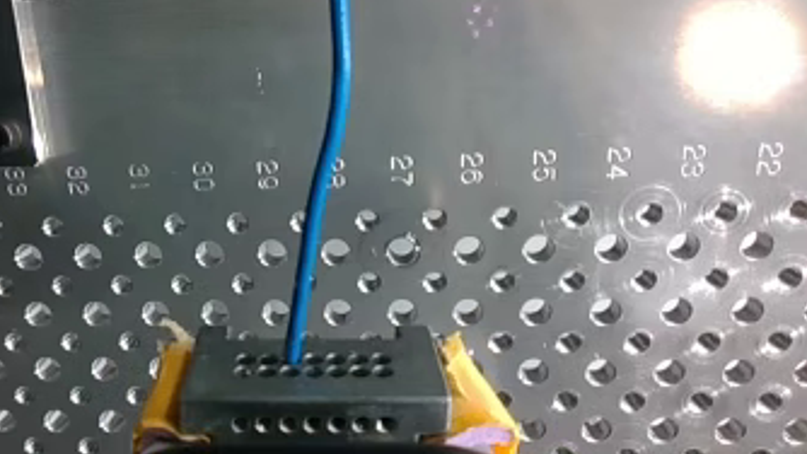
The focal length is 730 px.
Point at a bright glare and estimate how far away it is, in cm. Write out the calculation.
Pixel: (740, 54)
Edge pixels: (734, 0), (745, 106)
Apparent size = sqrt((745 - 734)^2 + (106 - 0)^2) = 107 px
True size: about 2.8 cm
Depth = focal length * true size / apparent size = 730 * 2.8 / 107 = 19.1 cm
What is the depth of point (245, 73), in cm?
21.0
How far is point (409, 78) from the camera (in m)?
0.205
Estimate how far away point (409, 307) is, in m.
0.228
